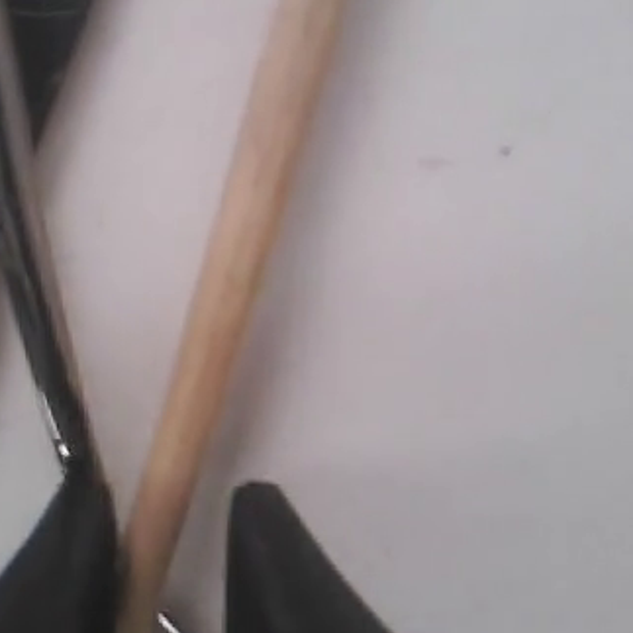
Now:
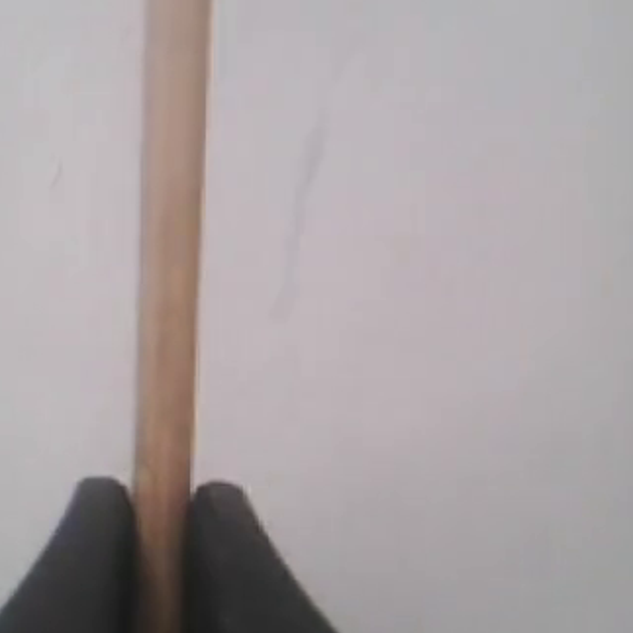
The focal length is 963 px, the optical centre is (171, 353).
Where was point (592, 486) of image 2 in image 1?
out of view
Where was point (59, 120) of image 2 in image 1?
out of view
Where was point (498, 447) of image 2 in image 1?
out of view
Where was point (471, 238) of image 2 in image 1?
out of view
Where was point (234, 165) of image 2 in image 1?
out of view
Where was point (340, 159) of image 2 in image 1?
out of view
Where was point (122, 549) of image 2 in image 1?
on the gripper
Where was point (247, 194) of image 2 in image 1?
out of view
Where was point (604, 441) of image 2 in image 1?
out of view
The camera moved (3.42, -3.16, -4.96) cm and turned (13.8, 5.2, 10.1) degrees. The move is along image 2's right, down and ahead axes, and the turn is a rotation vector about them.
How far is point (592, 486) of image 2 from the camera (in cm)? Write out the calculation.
In image 1: out of view, so can't triangulate
Depth: about 20.5 cm
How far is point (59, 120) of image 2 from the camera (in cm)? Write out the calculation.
In image 1: out of view, so can't triangulate
Depth: about 17.3 cm
